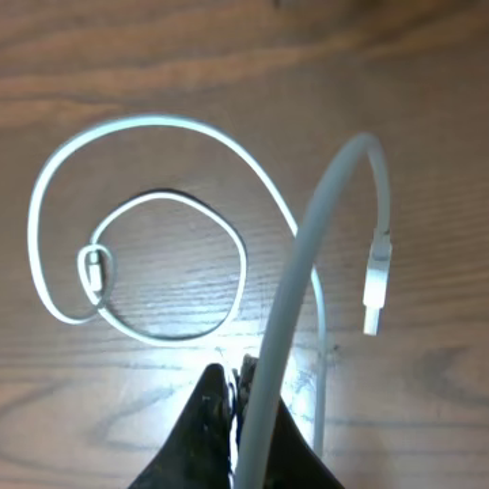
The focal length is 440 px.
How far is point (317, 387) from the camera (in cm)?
29.3
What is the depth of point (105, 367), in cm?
31.1
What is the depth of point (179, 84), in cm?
26.4
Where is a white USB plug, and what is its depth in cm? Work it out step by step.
Pixel: (382, 246)
Opposite edges: (368, 334), (383, 232)
Apparent size = sqrt((383 - 368)^2 + (334 - 232)^2) = 103 px
Real size: about 6.6 cm
Depth = focal length * real size / apparent size = 440 * 6.6 / 103 = 28.2 cm
